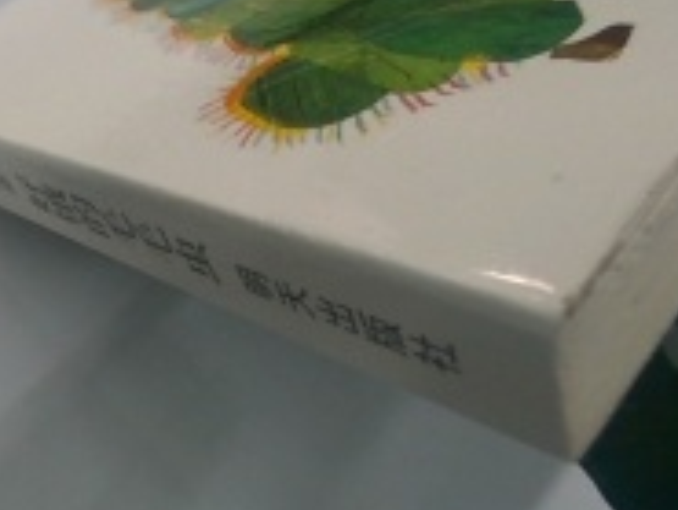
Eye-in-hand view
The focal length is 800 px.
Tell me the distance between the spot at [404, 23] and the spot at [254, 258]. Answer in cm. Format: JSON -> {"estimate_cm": 3.5}
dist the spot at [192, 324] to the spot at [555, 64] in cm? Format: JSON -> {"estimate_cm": 8.4}
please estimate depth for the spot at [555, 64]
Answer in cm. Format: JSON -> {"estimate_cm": 8.1}
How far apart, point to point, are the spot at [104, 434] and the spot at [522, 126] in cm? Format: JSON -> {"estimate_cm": 8.9}
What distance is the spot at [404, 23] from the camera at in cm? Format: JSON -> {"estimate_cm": 9.4}
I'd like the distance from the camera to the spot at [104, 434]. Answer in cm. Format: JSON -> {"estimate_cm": 13.1}
